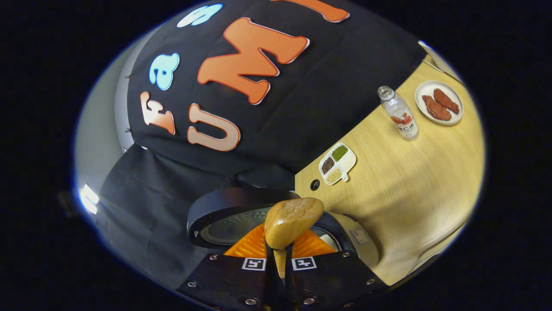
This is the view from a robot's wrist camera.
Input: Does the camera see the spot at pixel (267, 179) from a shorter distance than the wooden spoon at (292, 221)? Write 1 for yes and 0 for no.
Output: 0
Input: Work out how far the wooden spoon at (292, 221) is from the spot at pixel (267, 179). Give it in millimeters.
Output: 718 mm.
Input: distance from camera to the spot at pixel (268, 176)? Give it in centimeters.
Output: 78.6 cm.
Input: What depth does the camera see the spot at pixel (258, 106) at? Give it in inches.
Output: 19.3 in.
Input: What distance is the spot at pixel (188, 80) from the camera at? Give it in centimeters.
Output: 39.0 cm.
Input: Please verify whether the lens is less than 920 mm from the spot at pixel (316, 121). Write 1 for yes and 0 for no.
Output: 1
